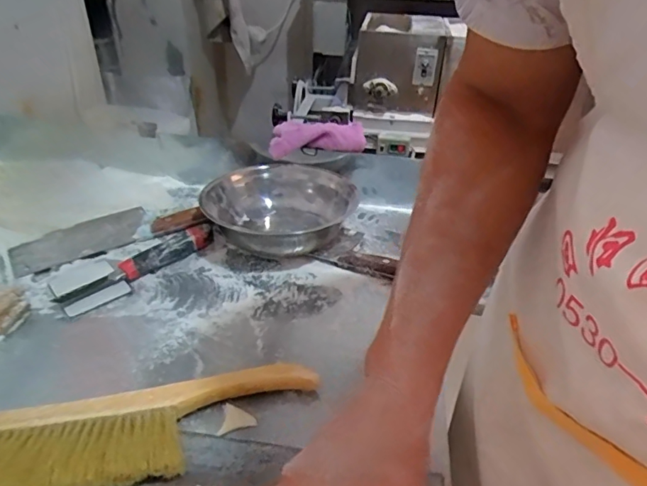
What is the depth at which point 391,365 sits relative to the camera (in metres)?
0.311

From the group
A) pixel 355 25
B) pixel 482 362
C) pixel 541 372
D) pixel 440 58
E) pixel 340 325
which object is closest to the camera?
pixel 541 372

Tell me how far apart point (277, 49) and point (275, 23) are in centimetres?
15.7

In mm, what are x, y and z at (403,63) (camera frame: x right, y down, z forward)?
(256, -574, 1521)

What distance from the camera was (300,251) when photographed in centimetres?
66.8

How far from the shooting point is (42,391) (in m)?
0.473

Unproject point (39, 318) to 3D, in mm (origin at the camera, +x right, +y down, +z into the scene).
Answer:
(-334, 89, 558)

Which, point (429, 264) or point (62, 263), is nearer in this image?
point (429, 264)

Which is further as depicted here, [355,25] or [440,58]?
[355,25]

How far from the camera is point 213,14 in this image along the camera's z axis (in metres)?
1.848

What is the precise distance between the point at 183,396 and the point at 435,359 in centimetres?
26.1

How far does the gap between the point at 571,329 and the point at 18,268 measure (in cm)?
64.3

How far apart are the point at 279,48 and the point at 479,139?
207.6 cm

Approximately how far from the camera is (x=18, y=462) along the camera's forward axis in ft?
1.243

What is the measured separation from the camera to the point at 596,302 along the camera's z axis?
0.917ft

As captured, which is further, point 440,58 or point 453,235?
point 440,58

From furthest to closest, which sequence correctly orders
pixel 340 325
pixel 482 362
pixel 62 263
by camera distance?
pixel 62 263, pixel 340 325, pixel 482 362

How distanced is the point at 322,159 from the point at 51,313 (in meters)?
0.461

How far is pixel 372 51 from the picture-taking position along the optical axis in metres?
1.544

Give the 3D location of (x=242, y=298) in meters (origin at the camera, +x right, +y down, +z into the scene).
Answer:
(-0.104, 0.070, 0.606)

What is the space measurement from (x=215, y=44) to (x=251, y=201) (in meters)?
1.340

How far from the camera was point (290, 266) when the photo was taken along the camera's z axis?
2.185 feet

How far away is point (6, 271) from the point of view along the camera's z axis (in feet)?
2.009
